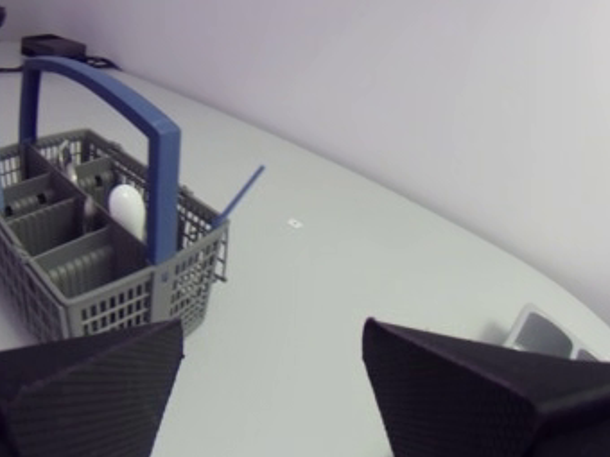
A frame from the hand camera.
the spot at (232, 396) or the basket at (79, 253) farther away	spot at (232, 396)
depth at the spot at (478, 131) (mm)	668
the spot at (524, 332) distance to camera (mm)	449
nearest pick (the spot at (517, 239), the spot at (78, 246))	spot at (78, 246)
